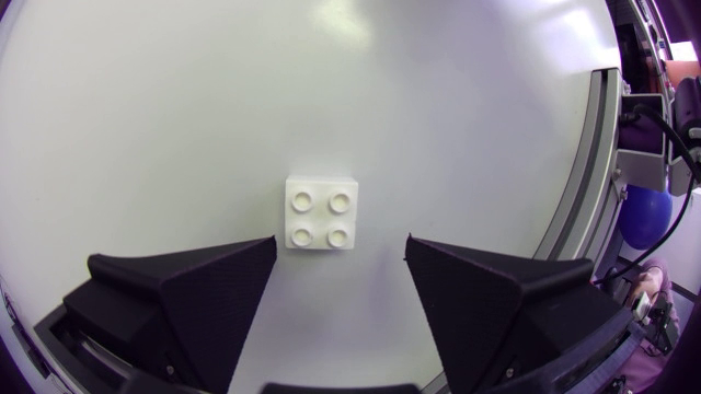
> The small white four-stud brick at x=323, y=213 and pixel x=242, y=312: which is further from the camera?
The small white four-stud brick at x=323, y=213 is further.
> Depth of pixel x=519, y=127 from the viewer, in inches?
The depth is 5.2 in.
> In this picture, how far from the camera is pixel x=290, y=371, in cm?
Maybe 14.3 cm.
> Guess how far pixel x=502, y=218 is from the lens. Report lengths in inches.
That's 5.5 in.
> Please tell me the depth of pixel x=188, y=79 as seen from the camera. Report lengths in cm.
Around 11.0 cm.
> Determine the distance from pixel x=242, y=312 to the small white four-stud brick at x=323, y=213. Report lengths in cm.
Around 6.2 cm, point to point.
